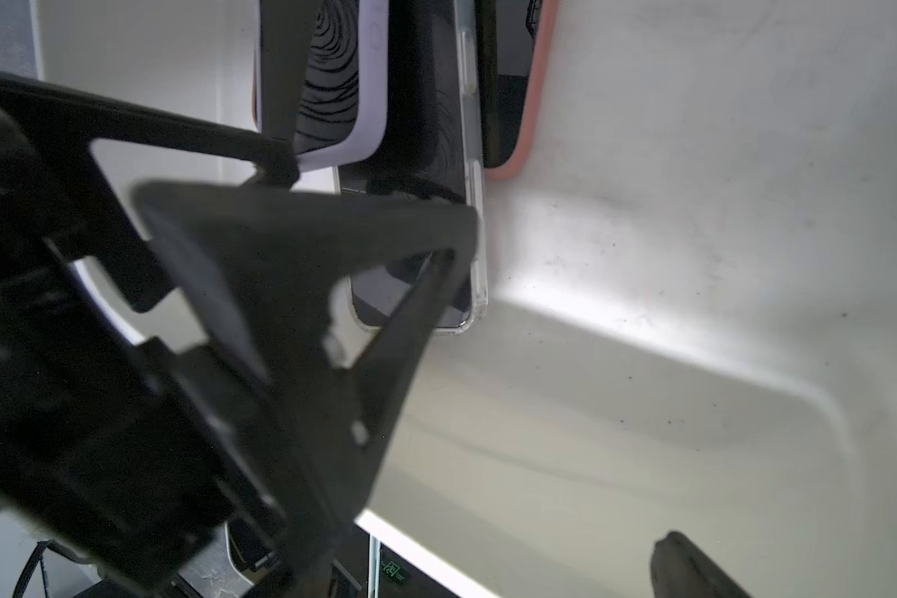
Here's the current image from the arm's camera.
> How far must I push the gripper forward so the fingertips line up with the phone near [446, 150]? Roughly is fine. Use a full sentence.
Ignoring sideways offset, the phone near [446, 150] is ahead of the fingertips along the tool axis by 4 inches.
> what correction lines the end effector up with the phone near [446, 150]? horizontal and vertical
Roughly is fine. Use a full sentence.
To aim the arm at the phone near [446, 150], jog it 1 inch left and 3 inches up.
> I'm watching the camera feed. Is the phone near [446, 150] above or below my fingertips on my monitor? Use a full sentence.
In the picture, the phone near [446, 150] is above the fingertips.
